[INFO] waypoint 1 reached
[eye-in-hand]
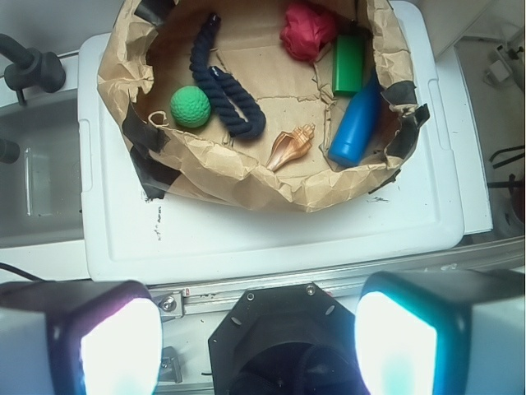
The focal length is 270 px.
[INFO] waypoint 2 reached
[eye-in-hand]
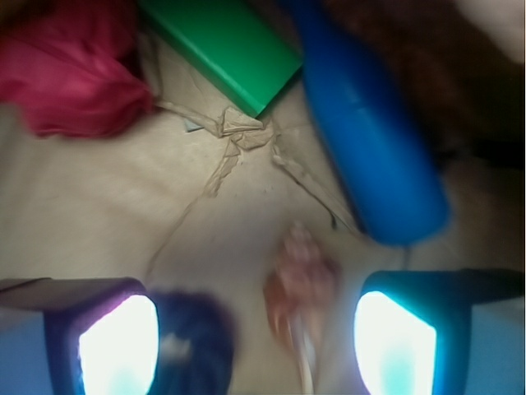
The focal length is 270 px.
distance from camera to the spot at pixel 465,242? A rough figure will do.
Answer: 0.13 m
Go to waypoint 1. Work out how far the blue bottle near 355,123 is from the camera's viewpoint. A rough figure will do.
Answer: 0.27 m
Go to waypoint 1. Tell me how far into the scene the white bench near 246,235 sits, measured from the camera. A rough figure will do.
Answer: 0.29 m
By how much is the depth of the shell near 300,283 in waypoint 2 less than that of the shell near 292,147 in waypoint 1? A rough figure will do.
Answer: 0.17 m
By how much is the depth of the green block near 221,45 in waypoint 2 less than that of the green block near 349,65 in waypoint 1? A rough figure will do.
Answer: 0.18 m
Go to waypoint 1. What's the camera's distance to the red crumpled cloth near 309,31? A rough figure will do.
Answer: 0.27 m
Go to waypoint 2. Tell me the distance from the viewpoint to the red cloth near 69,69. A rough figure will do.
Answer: 0.08 m
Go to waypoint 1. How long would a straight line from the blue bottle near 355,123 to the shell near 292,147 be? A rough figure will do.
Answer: 0.07 m
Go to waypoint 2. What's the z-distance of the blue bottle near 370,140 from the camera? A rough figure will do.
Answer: 0.10 m
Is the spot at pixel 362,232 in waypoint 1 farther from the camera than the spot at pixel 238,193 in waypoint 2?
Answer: yes
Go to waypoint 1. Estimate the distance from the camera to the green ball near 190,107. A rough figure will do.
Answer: 0.27 m
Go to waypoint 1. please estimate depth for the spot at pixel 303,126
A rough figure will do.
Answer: 0.30 m
